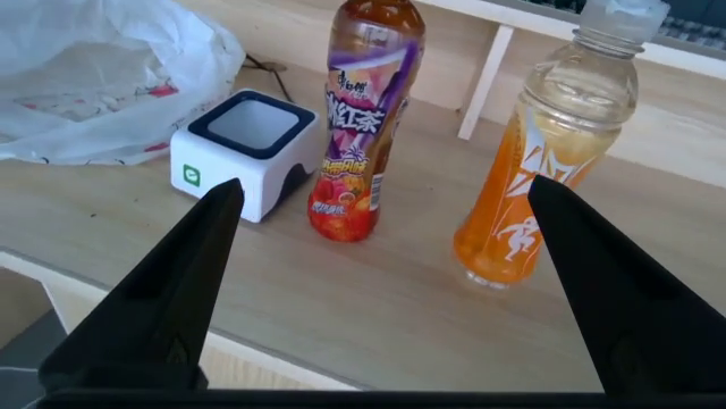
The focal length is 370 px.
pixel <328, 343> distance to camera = 267 mm
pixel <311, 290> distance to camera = 298 mm
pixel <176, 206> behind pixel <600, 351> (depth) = 251 mm
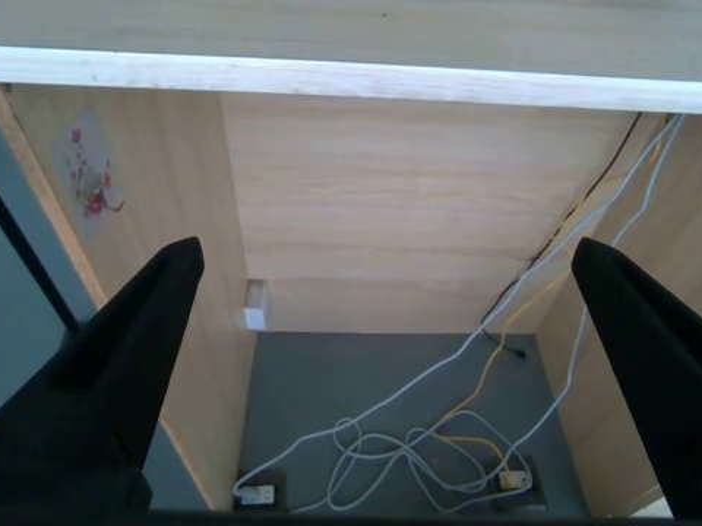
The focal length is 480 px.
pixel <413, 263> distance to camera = 1073 mm
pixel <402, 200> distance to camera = 948 mm
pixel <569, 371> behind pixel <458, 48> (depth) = 855 mm
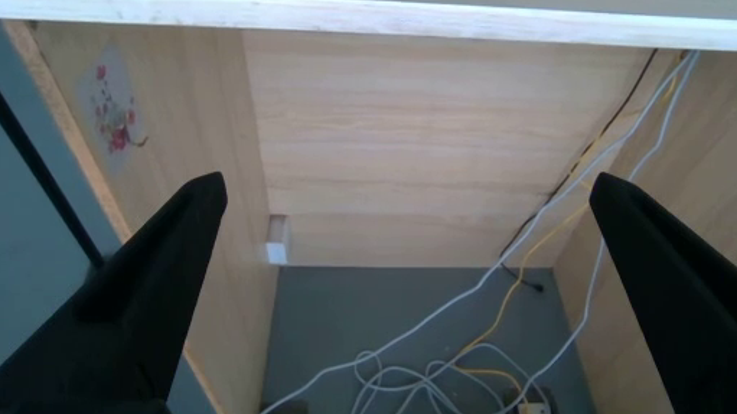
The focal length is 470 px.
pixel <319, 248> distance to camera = 1204 mm
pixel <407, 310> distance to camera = 1189 mm
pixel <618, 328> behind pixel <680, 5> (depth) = 750 mm
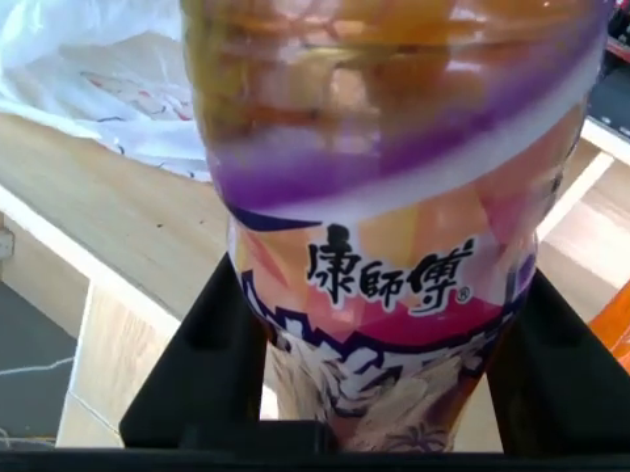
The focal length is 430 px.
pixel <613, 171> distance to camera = 557 mm
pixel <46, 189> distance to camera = 313 mm
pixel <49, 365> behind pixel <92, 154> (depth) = 818 mm
